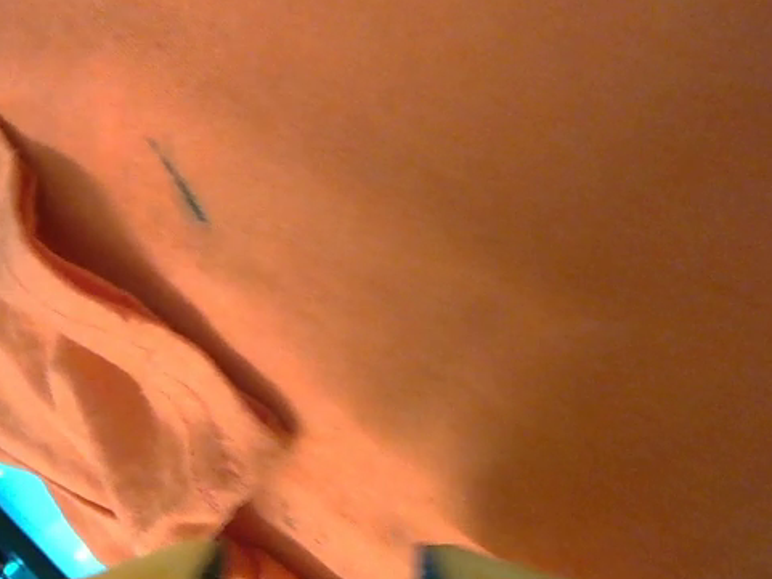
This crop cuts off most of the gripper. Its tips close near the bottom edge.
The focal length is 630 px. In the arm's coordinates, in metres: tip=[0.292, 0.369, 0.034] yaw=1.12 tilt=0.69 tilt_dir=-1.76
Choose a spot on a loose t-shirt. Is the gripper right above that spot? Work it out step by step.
Loose t-shirt: at (479, 251)
Where the gripper would land: (388, 500)
Offset right in the picture ≈ 0.008 m
Offset up in the picture ≈ 0.050 m
Picture right, in the arm's axes = (cos(yaw), sin(yaw)) = (cos(1.12), sin(1.12)) = (0.436, 0.900)
Picture up, in the arm's axes = (-sin(yaw), cos(yaw)) = (-0.900, 0.436)
Move = offset right * picture right + offset up * picture up = 0.008 * (0.436, 0.900) + 0.050 * (-0.900, 0.436) = (-0.042, 0.029) m
New position = tip + move = (0.292, 0.369) + (-0.042, 0.029) = (0.250, 0.398) m
Distance to move = sqrt((-0.042)^2 + 0.029^2) = 0.051 m
Lined up (within 0.02 m)? 0.051 >= 0.02, so no
